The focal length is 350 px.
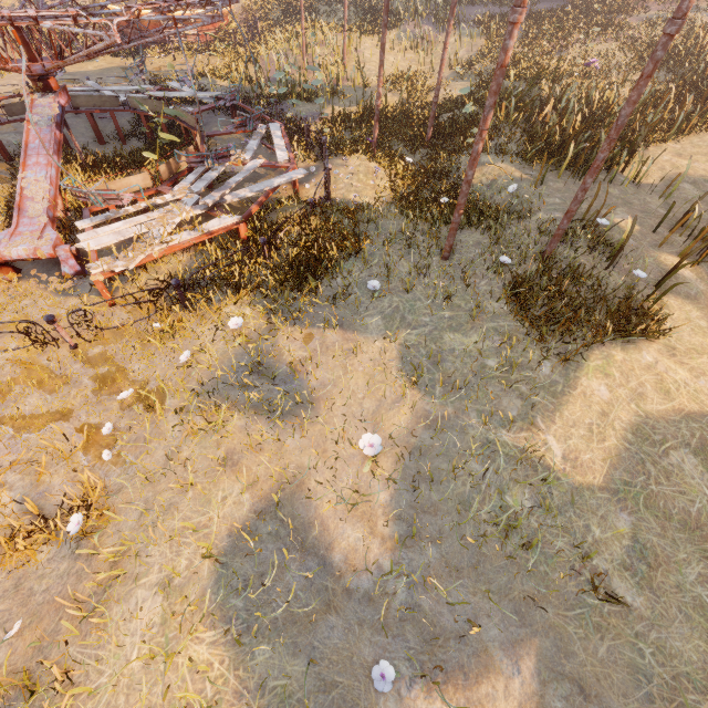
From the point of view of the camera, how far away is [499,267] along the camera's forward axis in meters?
6.99

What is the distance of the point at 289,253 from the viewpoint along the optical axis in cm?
790

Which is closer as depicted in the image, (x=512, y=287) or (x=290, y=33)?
(x=512, y=287)

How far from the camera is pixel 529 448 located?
5090 millimetres

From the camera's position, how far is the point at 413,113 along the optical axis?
634 inches

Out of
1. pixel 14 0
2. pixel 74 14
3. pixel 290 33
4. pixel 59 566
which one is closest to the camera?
pixel 59 566

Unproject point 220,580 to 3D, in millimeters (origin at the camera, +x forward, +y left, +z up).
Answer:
(4094, 1542, -2616)

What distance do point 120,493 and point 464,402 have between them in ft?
16.8

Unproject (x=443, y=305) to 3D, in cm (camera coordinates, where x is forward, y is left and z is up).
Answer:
(669, -168, 91)

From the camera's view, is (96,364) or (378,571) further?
(96,364)

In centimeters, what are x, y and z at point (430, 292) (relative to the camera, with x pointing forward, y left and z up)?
(692, -150, 120)

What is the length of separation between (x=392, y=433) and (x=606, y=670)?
10.9ft

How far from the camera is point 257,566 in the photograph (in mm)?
4242

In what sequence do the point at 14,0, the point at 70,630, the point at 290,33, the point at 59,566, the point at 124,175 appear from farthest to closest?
the point at 14,0 > the point at 290,33 > the point at 124,175 > the point at 59,566 > the point at 70,630

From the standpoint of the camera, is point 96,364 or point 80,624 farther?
point 96,364

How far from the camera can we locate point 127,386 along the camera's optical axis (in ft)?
19.6

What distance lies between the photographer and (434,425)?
5.40 metres

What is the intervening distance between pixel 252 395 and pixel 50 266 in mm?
6121

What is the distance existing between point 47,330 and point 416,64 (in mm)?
24177

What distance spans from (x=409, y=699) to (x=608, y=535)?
9.82 ft

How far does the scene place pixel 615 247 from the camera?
24.4ft

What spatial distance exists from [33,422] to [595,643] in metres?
7.88

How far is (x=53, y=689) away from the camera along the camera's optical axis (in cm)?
332
